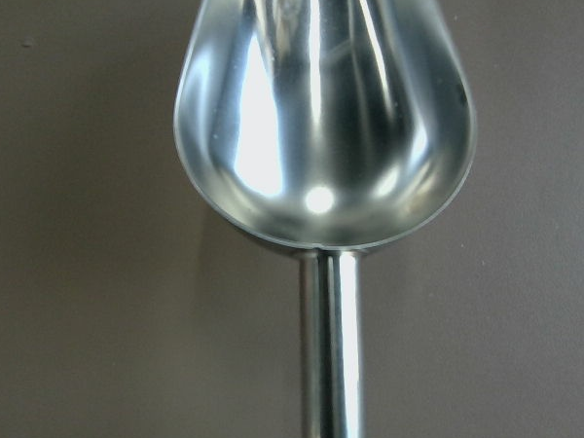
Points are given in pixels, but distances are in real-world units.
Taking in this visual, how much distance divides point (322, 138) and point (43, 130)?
0.517ft

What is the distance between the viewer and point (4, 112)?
0.234 metres

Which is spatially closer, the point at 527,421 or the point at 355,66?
the point at 355,66

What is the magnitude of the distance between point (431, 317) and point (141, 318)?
0.443ft

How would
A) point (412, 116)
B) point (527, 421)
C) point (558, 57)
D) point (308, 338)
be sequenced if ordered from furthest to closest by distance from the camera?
1. point (558, 57)
2. point (527, 421)
3. point (412, 116)
4. point (308, 338)

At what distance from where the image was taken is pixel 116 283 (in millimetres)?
217

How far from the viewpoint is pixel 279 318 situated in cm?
20.8

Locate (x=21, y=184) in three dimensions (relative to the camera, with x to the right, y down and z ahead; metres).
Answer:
(-0.137, -0.018, 0.227)

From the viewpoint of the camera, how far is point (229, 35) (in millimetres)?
155

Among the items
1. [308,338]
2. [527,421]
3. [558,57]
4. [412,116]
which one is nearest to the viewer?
[308,338]

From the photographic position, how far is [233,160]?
0.151 m

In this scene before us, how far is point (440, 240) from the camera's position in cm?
20.8

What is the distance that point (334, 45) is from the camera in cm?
15.5

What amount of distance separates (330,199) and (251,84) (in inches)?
1.88

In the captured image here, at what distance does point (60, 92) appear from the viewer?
0.764 feet

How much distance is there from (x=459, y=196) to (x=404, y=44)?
0.273 feet

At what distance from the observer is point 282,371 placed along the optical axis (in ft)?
0.672

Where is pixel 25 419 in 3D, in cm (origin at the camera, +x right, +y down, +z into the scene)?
(-12.6, 9.5, 21.1)

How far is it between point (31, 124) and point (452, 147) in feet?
0.675

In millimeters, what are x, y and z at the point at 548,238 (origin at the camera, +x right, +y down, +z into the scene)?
(116, 9, 204)

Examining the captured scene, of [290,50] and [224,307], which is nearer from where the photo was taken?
[290,50]

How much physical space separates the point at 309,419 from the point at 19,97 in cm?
22.5

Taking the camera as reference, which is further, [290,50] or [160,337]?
[160,337]
